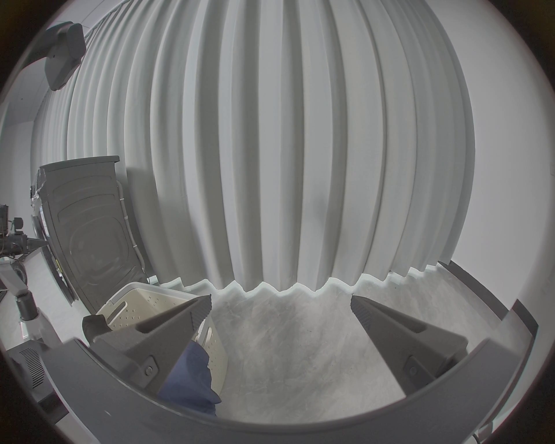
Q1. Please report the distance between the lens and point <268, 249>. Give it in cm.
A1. 78.2

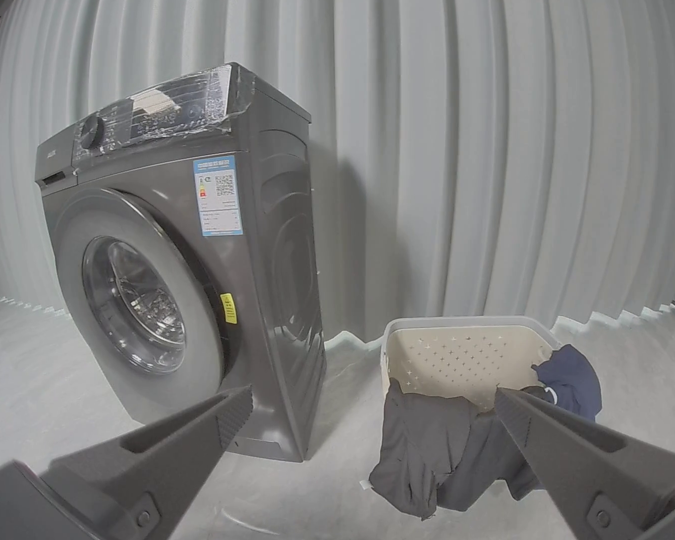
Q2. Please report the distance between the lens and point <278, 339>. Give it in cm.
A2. 47.3

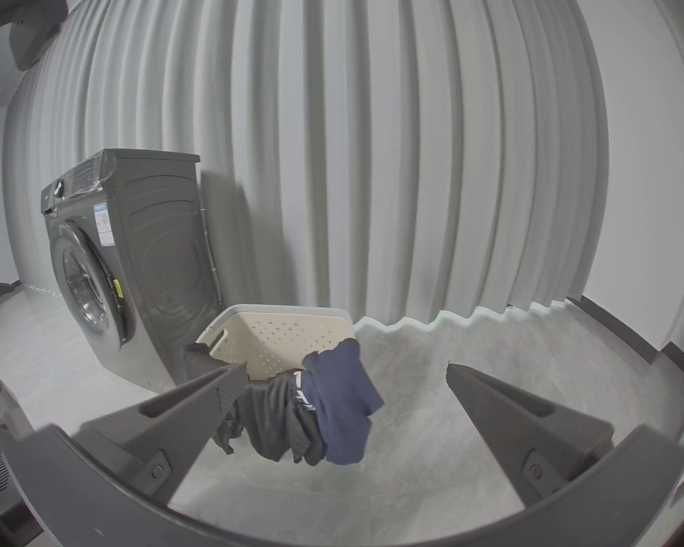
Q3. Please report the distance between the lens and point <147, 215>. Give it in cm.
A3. 46.3

